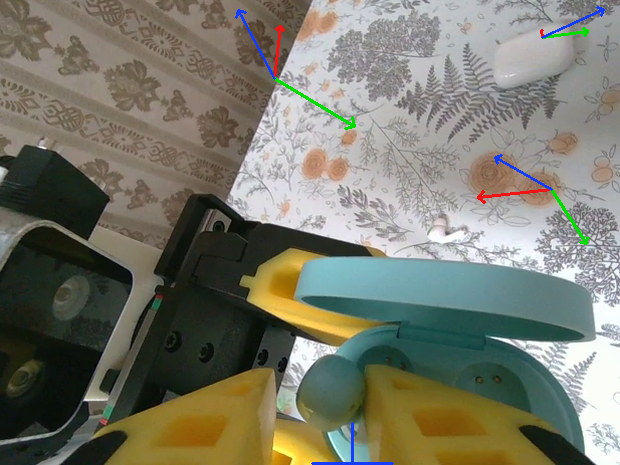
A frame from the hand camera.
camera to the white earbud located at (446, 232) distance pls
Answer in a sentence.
It's 14.0 in away.
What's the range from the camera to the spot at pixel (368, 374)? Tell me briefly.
About 3.4 in.
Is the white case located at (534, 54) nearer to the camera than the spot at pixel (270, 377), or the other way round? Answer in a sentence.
It looks like the spot at pixel (270, 377) is nearer.
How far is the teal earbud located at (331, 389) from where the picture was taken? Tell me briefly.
Approximately 3.3 in.
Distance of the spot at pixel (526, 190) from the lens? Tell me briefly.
Maybe 12.5 in.
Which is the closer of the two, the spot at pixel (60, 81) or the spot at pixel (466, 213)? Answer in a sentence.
It looks like the spot at pixel (466, 213) is nearer.
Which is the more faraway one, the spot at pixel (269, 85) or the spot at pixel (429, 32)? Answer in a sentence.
The farther one is the spot at pixel (269, 85).
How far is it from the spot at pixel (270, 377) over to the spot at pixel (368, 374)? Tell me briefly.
Around 0.8 in.
